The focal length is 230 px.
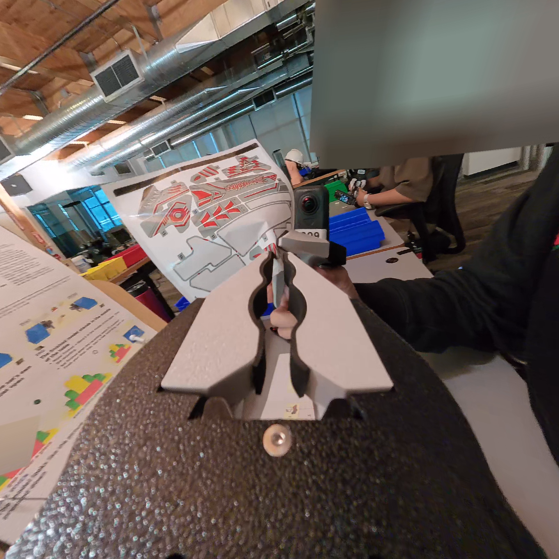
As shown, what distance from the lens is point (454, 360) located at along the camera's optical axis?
0.37 meters

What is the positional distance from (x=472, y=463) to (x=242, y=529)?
0.160 ft

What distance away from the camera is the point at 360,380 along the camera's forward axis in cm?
6.6

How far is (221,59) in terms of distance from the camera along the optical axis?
4.73 meters

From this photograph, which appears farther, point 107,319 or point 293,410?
point 107,319

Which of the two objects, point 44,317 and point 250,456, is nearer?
point 250,456

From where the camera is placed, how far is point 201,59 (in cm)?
312.4

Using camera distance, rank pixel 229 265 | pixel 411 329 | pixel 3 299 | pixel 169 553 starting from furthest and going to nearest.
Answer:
pixel 3 299 → pixel 411 329 → pixel 229 265 → pixel 169 553

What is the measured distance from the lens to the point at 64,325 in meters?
0.38

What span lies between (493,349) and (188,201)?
46.6cm

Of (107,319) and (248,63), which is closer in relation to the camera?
(107,319)

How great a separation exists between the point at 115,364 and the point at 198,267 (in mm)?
360

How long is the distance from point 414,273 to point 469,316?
29.0 centimetres

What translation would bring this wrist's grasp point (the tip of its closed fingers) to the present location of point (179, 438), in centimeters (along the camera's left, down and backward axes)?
(2.1, 4.8, 10.3)

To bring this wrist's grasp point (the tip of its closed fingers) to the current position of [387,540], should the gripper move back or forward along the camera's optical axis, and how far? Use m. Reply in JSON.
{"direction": "back", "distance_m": 0.115}

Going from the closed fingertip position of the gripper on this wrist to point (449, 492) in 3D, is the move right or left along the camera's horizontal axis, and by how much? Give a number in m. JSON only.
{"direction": "right", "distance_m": 0.031}

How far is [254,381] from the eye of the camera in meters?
0.07

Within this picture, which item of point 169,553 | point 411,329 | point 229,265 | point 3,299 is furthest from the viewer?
point 3,299

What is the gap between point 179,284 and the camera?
0.498ft

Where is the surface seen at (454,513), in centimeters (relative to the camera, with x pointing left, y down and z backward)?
(-3.0, 4.1, -4.1)

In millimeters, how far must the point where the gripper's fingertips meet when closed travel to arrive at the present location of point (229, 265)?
33

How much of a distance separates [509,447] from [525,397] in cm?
7.7

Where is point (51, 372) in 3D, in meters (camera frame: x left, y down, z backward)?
(0.325, 0.133, -0.334)

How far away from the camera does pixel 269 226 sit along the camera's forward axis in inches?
6.15

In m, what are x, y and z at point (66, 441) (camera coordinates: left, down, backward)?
(0.276, 0.210, -0.304)

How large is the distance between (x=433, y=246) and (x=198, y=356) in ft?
4.50

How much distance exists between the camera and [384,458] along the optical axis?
0.05 metres
